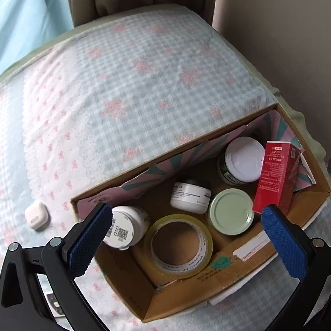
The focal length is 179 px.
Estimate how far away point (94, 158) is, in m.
0.282
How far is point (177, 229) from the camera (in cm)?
26.2
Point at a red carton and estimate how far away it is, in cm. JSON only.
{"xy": [275, 181], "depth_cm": 21.8}
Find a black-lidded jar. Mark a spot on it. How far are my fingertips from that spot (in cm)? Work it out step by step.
Where the fingertips would meet: at (187, 201), depth ≈ 13.1 cm
Black-lidded jar: at (191, 195), depth ≈ 23.1 cm
Forward = object depth − fingertip depth = 23.1 − 13.1 = 10.0 cm
Right of the fingertips ≈ 0.5 cm
Down from the fingertips ≈ 1.8 cm
Total distance = √(forward² + right² + down²) = √(10.0² + 0.5² + 1.8²) = 10.2 cm
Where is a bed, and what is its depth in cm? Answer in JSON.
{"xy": [130, 78], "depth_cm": 33.9}
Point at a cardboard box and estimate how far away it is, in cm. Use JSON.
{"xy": [245, 281], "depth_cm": 16.4}
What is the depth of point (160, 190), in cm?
27.7
